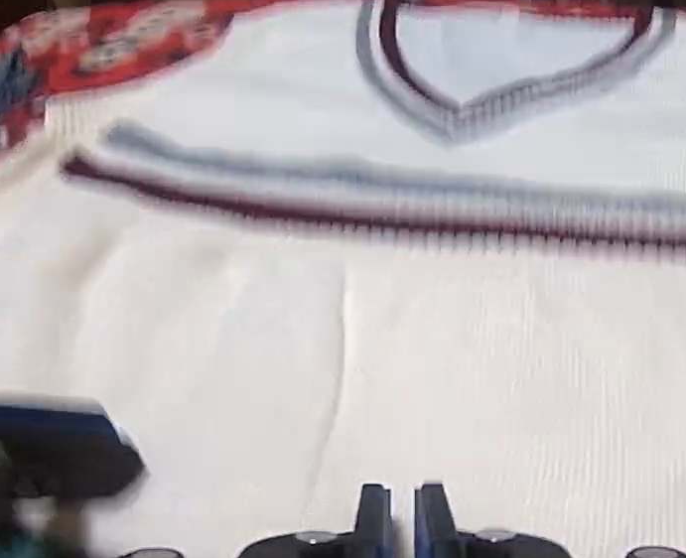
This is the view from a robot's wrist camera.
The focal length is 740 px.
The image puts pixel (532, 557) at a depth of 8.6 cm.
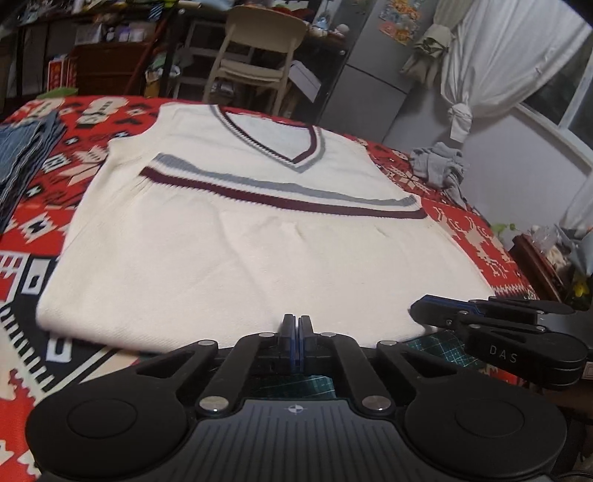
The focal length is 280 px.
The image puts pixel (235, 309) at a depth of 15.7 cm.
